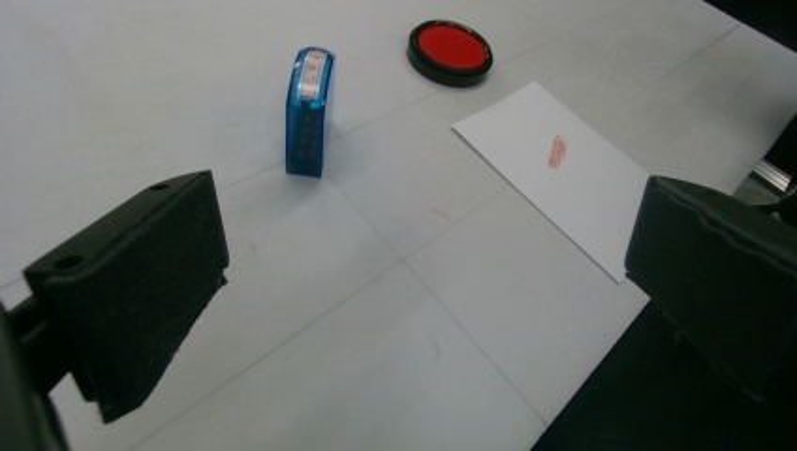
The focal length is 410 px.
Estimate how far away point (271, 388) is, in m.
0.175
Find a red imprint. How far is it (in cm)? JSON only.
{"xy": [561, 145], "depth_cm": 30.1}
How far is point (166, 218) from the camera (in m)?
0.069
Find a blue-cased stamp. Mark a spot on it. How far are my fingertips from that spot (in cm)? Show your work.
Where the fingertips would meet: at (416, 208), depth ≈ 10.8 cm
Blue-cased stamp: at (309, 111), depth ≈ 20.3 cm
Ahead = object depth − fingertip depth = 20.3 − 10.8 = 9.5 cm
Right of the fingertips ≈ -4.9 cm
Down from the fingertips ≈ -5.2 cm
Distance = √(ahead² + right² + down²) = √(9.5² + (-4.9)² + (-5.2)²) = 11.9 cm
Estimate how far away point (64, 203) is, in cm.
20.1
